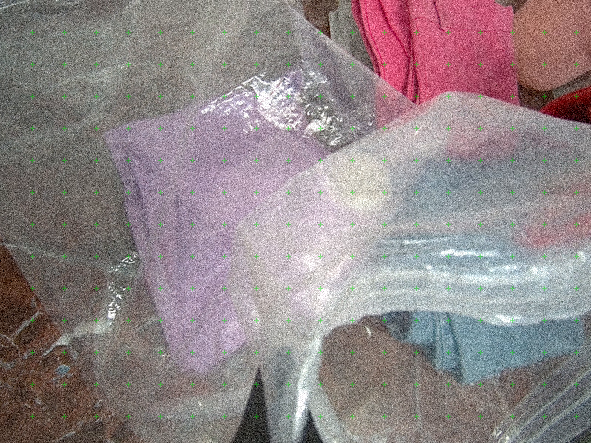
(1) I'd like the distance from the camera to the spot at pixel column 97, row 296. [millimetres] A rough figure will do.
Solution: 229 millimeters
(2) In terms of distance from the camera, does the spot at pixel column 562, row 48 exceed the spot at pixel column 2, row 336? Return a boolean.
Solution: True
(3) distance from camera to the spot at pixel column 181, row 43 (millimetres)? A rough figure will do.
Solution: 333 millimeters
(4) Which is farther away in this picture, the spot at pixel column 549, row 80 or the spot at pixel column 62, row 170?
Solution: The spot at pixel column 549, row 80
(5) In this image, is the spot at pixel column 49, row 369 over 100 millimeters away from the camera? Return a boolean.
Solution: True
